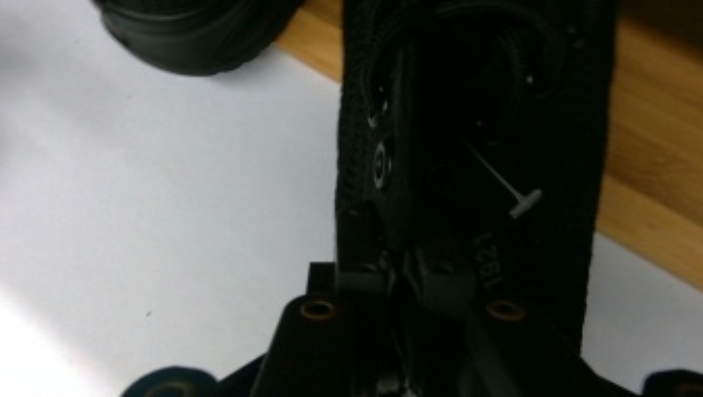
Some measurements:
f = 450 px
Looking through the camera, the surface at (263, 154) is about 21 cm away.
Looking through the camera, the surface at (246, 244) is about 21 cm away.
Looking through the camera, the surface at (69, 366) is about 22 cm away.
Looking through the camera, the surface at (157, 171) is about 22 cm away.
